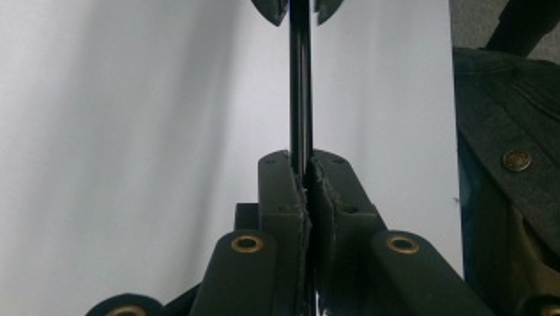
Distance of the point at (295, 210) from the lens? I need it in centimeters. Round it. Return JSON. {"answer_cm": 8}
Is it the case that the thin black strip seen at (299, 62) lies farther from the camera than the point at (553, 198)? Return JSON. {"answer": false}
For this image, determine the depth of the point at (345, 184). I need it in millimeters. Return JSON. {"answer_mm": 91}
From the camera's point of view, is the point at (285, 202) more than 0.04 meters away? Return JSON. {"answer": true}
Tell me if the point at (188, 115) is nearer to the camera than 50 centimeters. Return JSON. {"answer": true}
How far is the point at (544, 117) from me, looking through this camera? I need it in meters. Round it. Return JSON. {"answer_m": 0.29}
